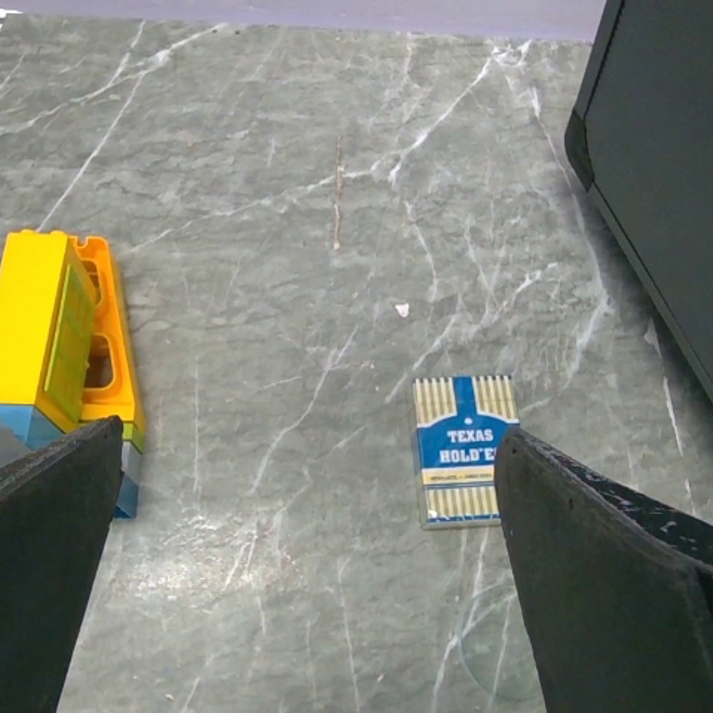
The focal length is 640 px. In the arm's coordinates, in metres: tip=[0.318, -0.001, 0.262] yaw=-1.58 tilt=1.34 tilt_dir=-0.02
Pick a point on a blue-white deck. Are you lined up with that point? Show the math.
Blue-white deck: pixel (465, 450)
Where the gripper would land if lowered vertically: (293, 574)
Gap right in the image ≈ 0.100 m
Gap up in the image ≈ 0.071 m
Image right, in the arm's axes = (cos(yaw), sin(yaw)) = (cos(-1.58), sin(-1.58)) = (-0.009, -1.000)
Image up, in the arm's axes = (-sin(yaw), cos(yaw)) = (1.000, -0.009)
Move = gap right × image right + gap up × image up = 0.100 × (-0.009, -1.000) + 0.071 × (1.000, -0.009) = (0.070, -0.101) m
Target = tip + move = (0.318, -0.001) + (0.070, -0.101) = (0.388, -0.102) m
Distance to move = √(0.070² + (-0.101)²) = 0.123 m
Lined up (within 0.02 m)? 0.123 ≥ 0.02, so no
